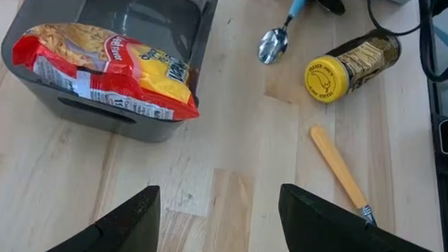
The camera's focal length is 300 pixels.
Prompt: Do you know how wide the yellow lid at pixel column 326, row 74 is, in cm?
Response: 4.6 centimetres.

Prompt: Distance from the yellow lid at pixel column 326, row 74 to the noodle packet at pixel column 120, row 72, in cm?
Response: 22.7 centimetres.

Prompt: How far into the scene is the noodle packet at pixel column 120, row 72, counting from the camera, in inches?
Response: 7.1 inches.

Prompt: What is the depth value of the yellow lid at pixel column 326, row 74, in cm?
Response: 31.3 centimetres.

